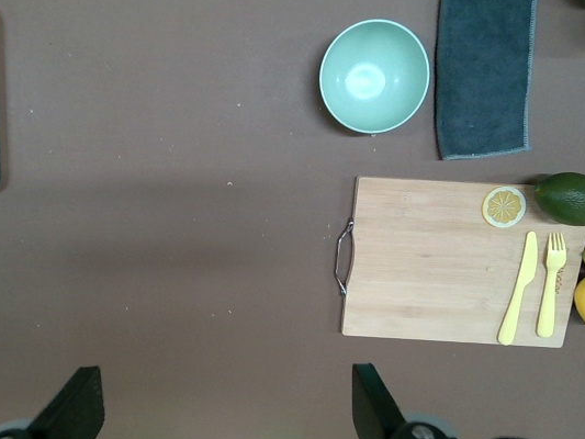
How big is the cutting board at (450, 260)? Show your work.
Real span: about 32.4 cm
Opposite edges: (353, 255), (579, 268)
Span in pixels = sqrt((579 - 353)^2 + (268 - 255)^2) = 226 px
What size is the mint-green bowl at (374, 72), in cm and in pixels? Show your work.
Real span: about 13.6 cm
Opposite edges: (374, 20), (374, 133)
Span in pixels = 133 - 20 = 113 px
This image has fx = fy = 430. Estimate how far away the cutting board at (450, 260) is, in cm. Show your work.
Distance = focal length * real span / span in pixels = 430 * 32.4 / 226 = 61.6 cm
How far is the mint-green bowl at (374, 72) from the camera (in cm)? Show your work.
Distance = focal length * real span / span in pixels = 430 * 13.6 / 113 = 51.8 cm
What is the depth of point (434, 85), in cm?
56.8
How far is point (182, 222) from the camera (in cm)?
61.1
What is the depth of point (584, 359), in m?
0.638
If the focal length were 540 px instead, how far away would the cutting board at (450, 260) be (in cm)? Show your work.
Distance = focal length * real span / span in pixels = 540 * 32.4 / 226 = 77.4 cm
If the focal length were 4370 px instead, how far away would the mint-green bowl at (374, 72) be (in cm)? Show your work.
Distance = focal length * real span / span in pixels = 4370 * 13.6 / 113 = 525.9 cm
